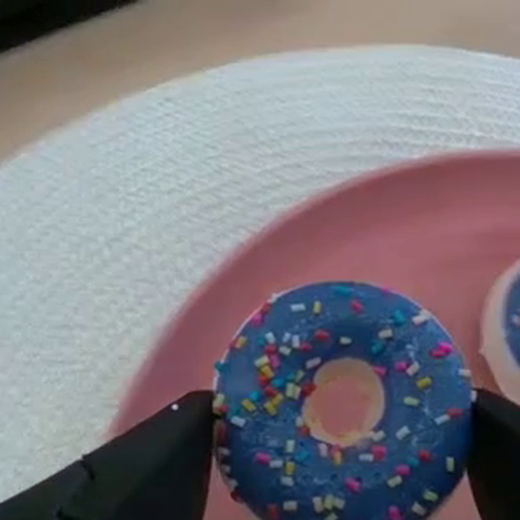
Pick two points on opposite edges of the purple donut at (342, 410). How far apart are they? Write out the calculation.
Physical span ≈ 4.2 cm
Opposite edges: (222, 417), (470, 417)
Apparent span = 470 − 222 = 248 px
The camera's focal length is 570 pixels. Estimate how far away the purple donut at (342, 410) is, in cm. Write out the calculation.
Distance from the camera = focal length × physical span / apparent span = 570 × 4.2 / 248 = 9.7 cm
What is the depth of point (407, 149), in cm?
18.5
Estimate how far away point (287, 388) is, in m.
0.098
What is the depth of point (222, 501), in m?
0.131
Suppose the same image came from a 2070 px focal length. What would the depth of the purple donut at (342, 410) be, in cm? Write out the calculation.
Distance from the camera = focal length × physical span / apparent span = 2070 × 4.2 / 248 = 35.1 cm
